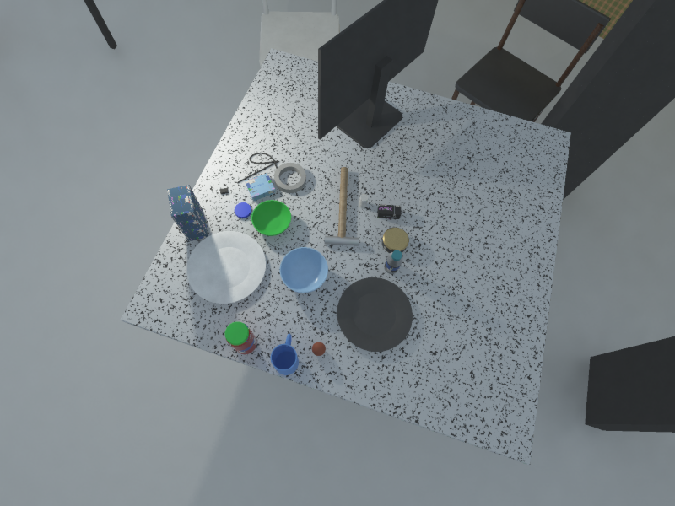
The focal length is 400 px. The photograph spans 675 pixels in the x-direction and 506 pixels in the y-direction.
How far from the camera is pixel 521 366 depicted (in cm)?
119.1

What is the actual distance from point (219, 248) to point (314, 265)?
307 mm

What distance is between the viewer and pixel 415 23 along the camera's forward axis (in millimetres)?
1279

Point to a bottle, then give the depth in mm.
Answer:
(393,262), 1212 mm

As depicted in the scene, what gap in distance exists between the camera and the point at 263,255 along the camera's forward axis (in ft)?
4.18

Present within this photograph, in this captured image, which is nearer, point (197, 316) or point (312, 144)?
point (197, 316)

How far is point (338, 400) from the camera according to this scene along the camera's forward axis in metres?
1.94

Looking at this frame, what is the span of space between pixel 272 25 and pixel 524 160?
5.234 feet

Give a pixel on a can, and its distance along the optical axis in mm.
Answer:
[395,239], 1294 mm

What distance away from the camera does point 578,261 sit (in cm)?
227.8

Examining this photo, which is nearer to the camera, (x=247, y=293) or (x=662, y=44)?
(x=247, y=293)

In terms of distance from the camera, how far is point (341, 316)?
1.21 metres

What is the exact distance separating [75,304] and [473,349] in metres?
1.94

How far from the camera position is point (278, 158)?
4.712 ft

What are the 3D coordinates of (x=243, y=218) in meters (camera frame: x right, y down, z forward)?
(-0.311, -0.116, 1.336)

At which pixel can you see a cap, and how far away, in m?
(242, 210), 1.336 m

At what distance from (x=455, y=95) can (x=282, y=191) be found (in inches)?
52.21

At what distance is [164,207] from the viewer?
2294mm

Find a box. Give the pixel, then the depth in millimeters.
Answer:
[260,186], 1359 millimeters

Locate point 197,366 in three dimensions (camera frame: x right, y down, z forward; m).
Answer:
(-0.683, 0.552, 1.968)

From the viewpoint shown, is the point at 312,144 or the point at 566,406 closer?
the point at 312,144
